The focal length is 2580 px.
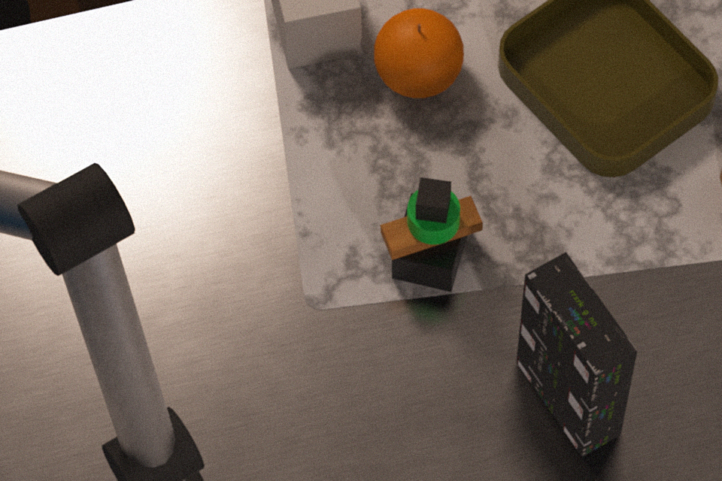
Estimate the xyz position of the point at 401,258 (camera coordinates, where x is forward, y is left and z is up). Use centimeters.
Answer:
(217.5, -3.5, -1.6)

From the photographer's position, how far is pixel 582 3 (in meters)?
2.335

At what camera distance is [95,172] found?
1.742m

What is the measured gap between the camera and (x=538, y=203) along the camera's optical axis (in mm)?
2244

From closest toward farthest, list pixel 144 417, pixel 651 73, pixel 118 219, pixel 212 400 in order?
pixel 118 219
pixel 144 417
pixel 212 400
pixel 651 73

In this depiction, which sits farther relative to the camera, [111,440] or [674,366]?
[674,366]

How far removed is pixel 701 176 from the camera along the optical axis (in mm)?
2255

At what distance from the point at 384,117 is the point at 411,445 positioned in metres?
0.316

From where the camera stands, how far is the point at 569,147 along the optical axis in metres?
2.262

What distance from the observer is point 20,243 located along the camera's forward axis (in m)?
2.233

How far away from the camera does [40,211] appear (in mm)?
1726

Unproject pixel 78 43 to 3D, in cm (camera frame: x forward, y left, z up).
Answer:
(232.6, 25.5, 17.8)

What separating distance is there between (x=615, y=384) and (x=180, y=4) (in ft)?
1.908

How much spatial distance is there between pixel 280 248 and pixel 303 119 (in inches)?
5.09

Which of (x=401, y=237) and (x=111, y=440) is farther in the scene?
(x=401, y=237)

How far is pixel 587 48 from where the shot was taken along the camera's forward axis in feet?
7.589

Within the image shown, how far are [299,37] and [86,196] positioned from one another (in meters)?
0.572
